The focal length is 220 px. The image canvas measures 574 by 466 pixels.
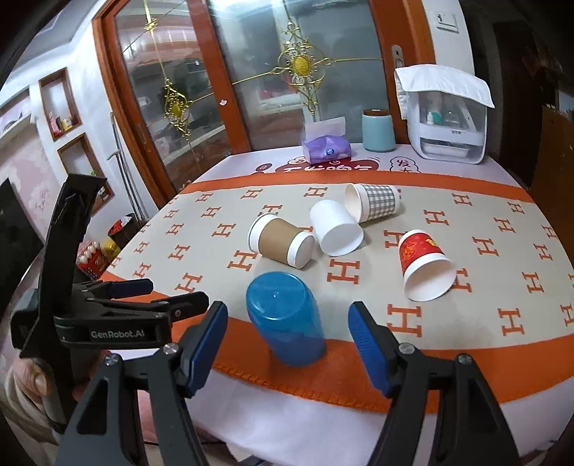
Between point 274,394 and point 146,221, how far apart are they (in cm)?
166.2

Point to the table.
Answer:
[526,370]

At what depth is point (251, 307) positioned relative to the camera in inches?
7.20

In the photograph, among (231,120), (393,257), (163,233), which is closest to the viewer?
(393,257)

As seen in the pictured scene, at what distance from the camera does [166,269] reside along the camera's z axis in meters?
0.411

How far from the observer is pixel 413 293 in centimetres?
24.2

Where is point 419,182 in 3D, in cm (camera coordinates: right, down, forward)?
(31.7, -15.4, 44.6)

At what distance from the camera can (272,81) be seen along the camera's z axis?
677mm

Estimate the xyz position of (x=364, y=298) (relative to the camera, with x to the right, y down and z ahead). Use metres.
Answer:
(0.101, 0.068, 0.271)

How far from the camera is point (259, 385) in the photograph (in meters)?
0.214

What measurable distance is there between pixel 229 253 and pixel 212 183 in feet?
1.334

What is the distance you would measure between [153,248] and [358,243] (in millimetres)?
477

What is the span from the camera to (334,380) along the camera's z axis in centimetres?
20.2

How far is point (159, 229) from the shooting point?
1.812ft

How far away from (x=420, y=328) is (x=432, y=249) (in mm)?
97

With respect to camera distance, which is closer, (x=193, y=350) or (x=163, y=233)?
(x=193, y=350)

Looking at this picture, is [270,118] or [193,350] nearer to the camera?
[193,350]

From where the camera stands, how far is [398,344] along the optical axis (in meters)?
0.078
